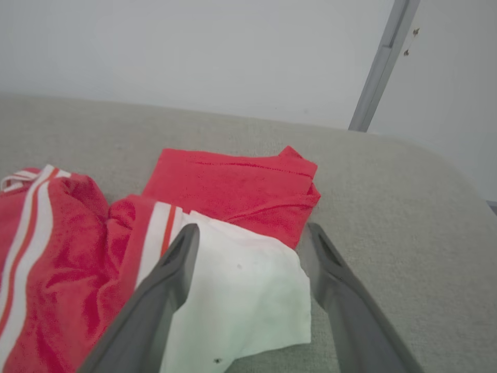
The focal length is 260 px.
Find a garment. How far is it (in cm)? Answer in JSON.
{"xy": [251, 192], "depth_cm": 22.3}
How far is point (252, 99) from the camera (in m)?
0.526
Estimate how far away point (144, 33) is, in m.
0.463
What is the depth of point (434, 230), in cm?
24.4
